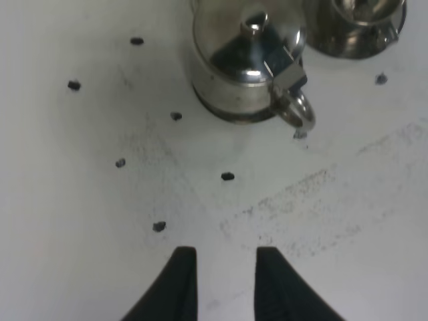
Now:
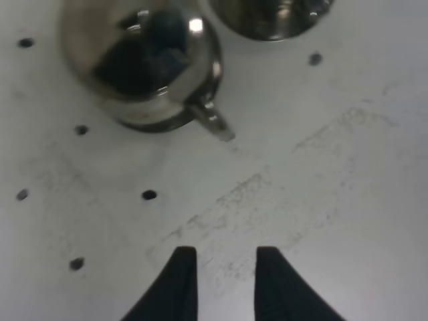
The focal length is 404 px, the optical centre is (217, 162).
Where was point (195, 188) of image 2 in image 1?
[268, 175]
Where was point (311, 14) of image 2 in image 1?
[383, 40]
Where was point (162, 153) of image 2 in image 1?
[242, 142]
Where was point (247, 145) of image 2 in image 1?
[316, 144]
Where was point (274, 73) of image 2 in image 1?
[345, 87]
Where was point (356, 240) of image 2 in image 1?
[407, 238]
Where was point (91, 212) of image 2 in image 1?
[177, 185]
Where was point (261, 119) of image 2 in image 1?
[331, 123]
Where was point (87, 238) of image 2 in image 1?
[170, 206]
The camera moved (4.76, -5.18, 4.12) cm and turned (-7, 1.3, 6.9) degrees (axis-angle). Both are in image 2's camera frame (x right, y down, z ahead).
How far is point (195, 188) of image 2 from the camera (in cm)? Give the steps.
In image 1: (268, 175)
Lens distortion: small
Corrected for the turn = (268, 175) rotated by (7, -1.3, -6.9) degrees = (257, 120)
Disparity in y = 120 − 188 = -68 px
Pixels from centre = 120 − 162 = -42 px
Depth = (focal length × move down − pixels from centre × move ahead) / disparity = (404 × (-5.18) − (-42) × 4.12) / (-68) = (-2092.72 − (-173.04)) / (-68) = -1919.68 / (-68) = 28.2 cm
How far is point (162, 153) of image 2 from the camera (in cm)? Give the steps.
In image 1: (242, 142)
Lens distortion: small
Corrected for the turn = (242, 142) rotated by (7, -1.3, -6.9) degrees = (227, 90)
Disparity in x = 227 − 162 = 65 px
Pixels from centre = 227 − 217 = 10 px
Depth = (focal length × move right − pixels from centre × move ahead) / disparity = (404 × 4.76 − 10 × 4.12) / 65 = (1923.04 − 41.2) / 65 = 1881.84 / 65 = 29.0 cm
